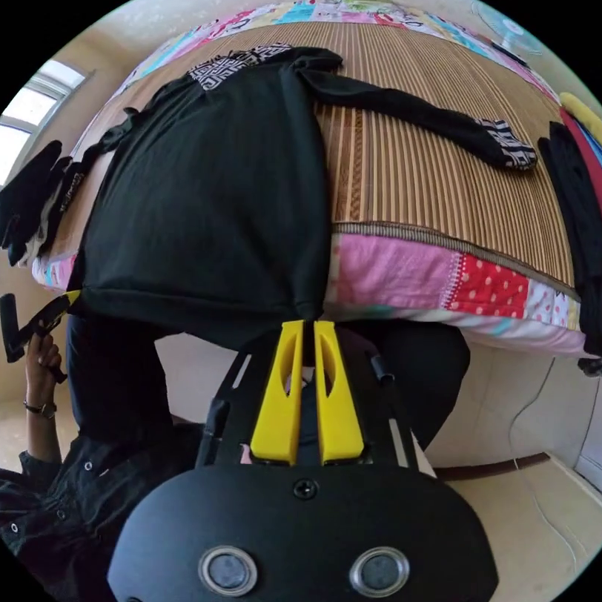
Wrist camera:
- the point at (433, 371) distance from viewpoint: 19.4 centimeters.
- farther target (the point at (279, 169), the point at (362, 437)): The point at (279, 169).
- the point at (262, 256) z-depth: 17.8 centimeters.
- camera range to the point at (406, 287): 17.7 centimeters.
- real distance the point at (433, 371) to the point at (262, 256): 21.5 centimeters.
- viewer distance to the point at (313, 141): 17.9 centimeters.
- the point at (461, 290) range from camera: 16.4 centimeters.
- measured distance the point at (279, 169) to the point at (362, 437): 22.3 centimeters.
